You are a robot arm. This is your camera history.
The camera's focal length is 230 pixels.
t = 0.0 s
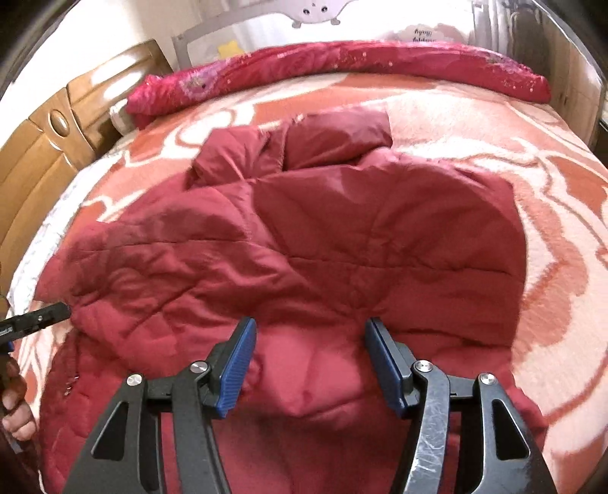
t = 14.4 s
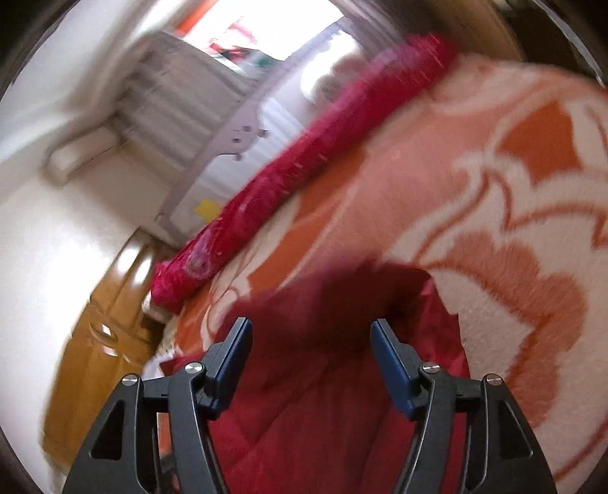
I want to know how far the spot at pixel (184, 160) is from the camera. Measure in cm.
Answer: 182.4
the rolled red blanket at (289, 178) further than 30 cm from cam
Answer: yes
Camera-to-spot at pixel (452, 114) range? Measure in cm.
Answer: 36.5
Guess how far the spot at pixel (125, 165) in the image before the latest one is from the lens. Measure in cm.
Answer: 50.5
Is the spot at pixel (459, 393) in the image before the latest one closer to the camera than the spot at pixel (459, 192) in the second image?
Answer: yes
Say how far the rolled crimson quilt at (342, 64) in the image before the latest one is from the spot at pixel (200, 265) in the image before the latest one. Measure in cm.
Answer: 73.1
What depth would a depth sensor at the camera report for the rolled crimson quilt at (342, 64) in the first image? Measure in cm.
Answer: 51.9
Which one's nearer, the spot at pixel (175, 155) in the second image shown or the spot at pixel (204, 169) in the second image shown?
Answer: spot at pixel (204, 169) in the second image shown
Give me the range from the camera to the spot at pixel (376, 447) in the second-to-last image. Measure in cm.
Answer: 7.9
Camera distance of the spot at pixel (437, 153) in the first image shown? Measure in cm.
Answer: 24.5
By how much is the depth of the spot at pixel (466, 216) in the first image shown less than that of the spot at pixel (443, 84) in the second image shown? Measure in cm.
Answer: 35.1
